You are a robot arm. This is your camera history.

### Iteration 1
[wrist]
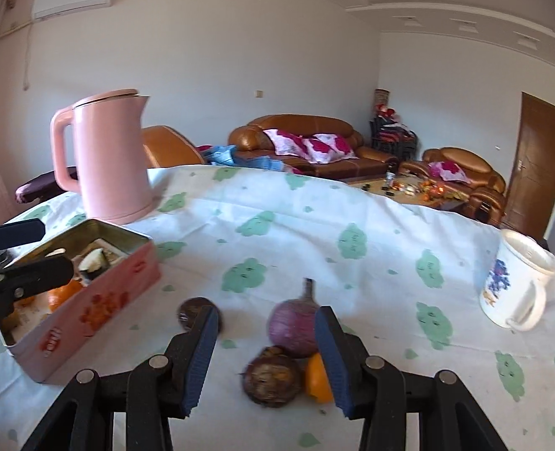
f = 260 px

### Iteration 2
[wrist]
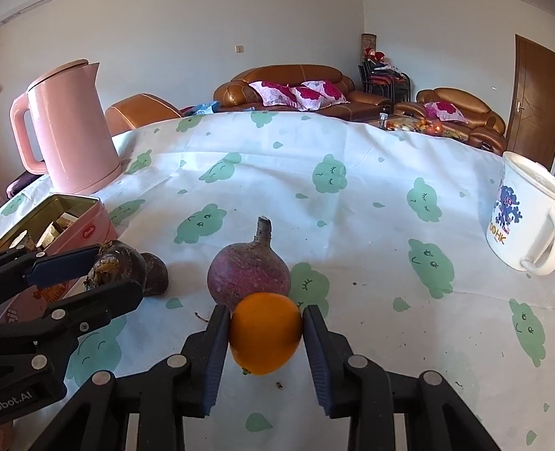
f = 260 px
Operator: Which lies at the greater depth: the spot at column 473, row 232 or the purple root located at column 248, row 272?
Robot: spot at column 473, row 232
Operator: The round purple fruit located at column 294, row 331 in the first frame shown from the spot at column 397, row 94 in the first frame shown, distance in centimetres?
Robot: 473.8
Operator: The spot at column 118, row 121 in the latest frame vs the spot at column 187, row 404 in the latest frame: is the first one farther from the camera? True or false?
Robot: true
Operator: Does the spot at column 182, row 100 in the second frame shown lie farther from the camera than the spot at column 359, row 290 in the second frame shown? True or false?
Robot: true
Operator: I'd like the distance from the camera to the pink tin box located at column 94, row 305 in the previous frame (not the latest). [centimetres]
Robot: 18.2
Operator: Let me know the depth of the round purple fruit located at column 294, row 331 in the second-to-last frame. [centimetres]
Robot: 17.1
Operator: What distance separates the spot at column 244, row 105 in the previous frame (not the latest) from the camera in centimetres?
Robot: 267.5
